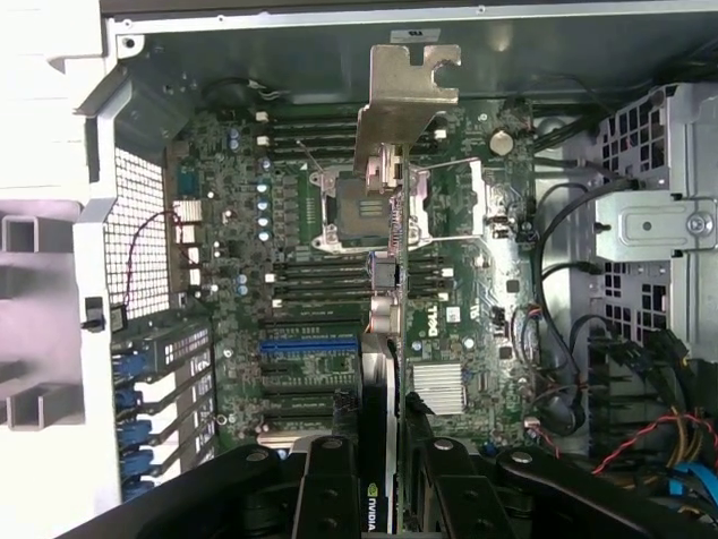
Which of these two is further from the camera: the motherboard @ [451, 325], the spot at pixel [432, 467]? the motherboard @ [451, 325]
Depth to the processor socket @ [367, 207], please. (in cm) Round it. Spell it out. thirty-eight centimetres
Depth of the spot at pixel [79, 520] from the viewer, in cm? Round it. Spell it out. forty-one centimetres
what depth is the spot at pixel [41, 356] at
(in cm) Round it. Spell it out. forty-one centimetres
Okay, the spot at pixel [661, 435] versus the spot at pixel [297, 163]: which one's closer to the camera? the spot at pixel [661, 435]
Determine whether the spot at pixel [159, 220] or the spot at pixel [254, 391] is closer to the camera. the spot at pixel [159, 220]
